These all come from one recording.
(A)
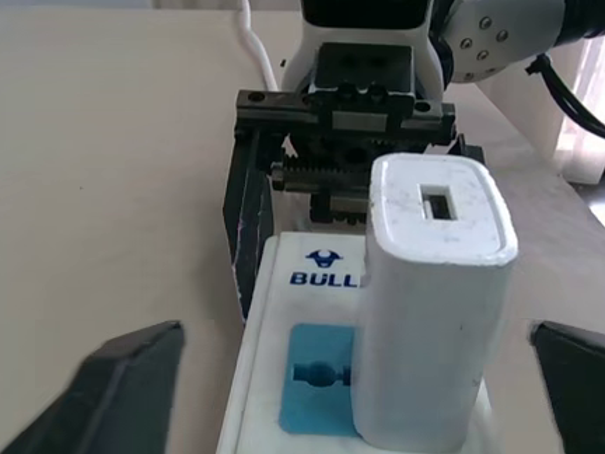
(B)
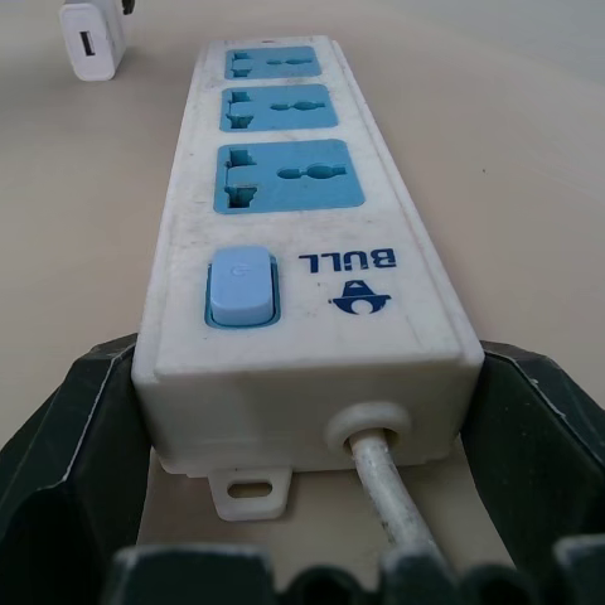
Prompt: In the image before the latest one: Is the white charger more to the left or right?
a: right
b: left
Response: a

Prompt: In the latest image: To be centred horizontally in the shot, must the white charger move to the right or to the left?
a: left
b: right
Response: b

